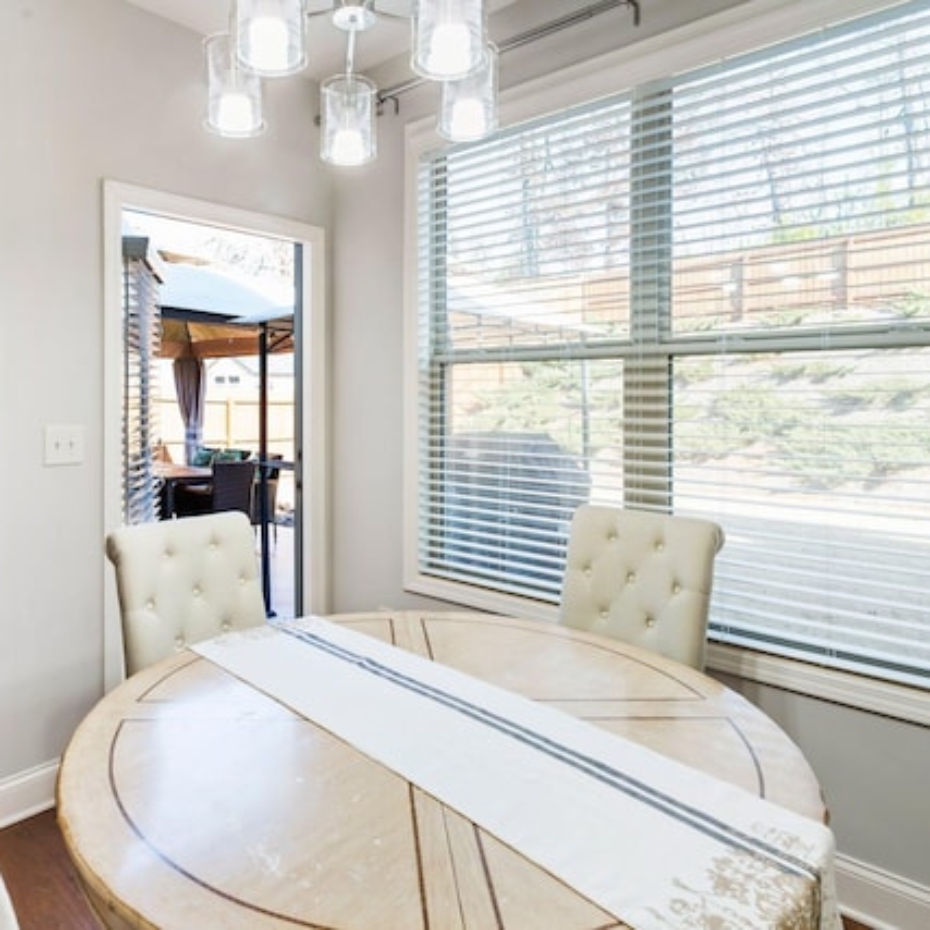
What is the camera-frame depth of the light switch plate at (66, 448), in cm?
230.7
